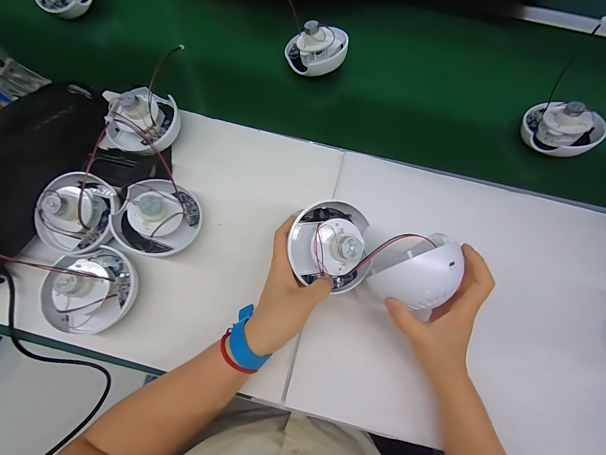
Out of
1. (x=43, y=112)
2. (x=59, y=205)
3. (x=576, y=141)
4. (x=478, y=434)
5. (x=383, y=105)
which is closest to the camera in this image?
(x=478, y=434)

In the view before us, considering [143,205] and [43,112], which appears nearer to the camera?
[143,205]

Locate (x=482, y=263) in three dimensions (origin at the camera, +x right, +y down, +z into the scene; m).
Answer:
(0.187, 0.037, 0.285)

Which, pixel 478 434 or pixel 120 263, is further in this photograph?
pixel 120 263

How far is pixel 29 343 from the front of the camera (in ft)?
1.180

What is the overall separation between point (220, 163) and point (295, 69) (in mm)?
209

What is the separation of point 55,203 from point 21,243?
0.102 metres

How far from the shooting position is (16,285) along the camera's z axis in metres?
0.366

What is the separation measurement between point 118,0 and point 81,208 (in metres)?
0.631

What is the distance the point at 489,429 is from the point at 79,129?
660mm

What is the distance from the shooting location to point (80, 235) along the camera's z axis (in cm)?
35.8

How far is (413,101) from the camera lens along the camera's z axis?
57.3 cm

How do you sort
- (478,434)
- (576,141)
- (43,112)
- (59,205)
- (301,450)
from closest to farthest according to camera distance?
(301,450), (478,434), (59,205), (43,112), (576,141)

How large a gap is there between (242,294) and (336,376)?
0.172 metres

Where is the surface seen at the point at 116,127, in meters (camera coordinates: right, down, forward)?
(-0.283, -0.151, 0.414)

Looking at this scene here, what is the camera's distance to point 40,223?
0.358 metres

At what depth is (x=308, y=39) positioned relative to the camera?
440 mm

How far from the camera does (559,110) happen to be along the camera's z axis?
0.434 meters

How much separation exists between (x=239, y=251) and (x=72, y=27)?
591 millimetres

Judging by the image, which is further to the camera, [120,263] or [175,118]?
[175,118]

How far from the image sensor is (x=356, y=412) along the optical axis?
1.142 feet

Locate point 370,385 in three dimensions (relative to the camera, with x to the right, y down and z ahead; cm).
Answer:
(8.6, 20.2, 35.1)

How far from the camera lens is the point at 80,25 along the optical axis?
562 millimetres
